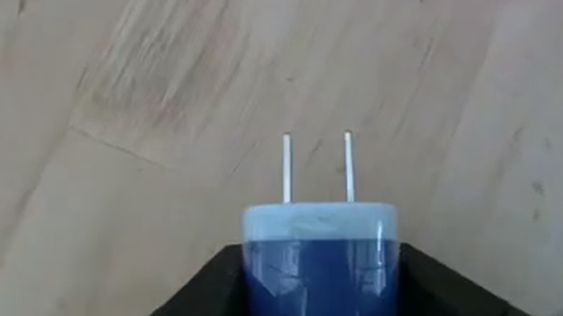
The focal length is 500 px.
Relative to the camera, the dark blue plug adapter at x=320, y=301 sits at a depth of eight centimetres.
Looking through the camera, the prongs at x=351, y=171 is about nine centimetres away.
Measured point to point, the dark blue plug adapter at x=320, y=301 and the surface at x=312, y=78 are four centimetres apart.
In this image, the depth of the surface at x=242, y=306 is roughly nine centimetres.
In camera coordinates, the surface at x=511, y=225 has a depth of nine centimetres.
